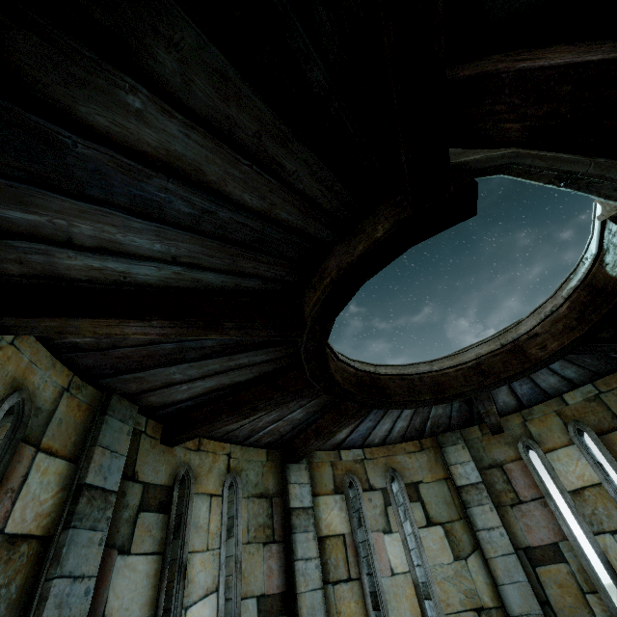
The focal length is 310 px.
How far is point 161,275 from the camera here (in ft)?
8.51

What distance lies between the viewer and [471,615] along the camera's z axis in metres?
5.00

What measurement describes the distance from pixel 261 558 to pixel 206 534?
103cm

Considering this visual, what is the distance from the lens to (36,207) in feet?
6.73

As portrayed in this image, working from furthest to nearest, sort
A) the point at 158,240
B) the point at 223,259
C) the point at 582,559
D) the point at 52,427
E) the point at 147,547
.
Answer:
the point at 582,559 → the point at 147,547 → the point at 52,427 → the point at 223,259 → the point at 158,240

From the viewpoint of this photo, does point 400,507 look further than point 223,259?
Yes

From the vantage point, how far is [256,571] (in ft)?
15.3

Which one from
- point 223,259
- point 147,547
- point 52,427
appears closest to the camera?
point 223,259

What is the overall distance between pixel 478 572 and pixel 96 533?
5.97m

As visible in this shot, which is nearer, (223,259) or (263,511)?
(223,259)

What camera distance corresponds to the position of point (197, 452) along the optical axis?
4.97 metres

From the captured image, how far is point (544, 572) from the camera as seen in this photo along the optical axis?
5.05 meters

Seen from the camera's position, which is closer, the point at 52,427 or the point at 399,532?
the point at 52,427

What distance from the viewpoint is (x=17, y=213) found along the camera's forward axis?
206cm

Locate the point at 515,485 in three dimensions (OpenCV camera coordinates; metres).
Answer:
(3.90, 3.34, 5.82)

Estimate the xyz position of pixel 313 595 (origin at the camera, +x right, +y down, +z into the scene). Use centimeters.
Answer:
(8, 442, 475)

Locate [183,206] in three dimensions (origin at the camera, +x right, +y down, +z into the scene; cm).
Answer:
(-88, -72, 218)

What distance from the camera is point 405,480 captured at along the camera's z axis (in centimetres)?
636

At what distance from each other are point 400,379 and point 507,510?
11.8ft

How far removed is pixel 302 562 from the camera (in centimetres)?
496

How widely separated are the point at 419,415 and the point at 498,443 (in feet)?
6.68

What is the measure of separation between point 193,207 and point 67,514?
317 centimetres

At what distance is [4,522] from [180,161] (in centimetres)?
313
